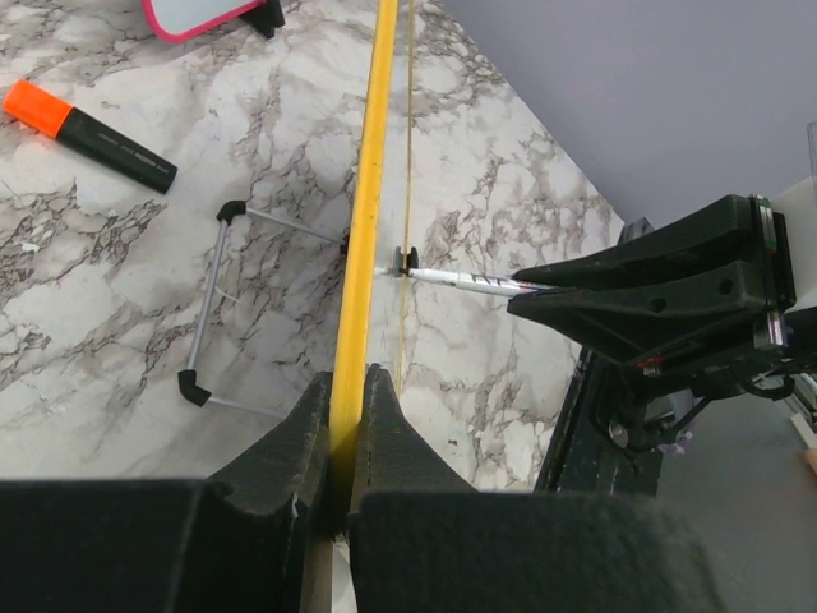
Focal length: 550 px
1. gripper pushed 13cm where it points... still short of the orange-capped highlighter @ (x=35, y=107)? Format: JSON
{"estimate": true}
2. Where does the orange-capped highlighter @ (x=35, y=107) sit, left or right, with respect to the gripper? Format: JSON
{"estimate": "left"}
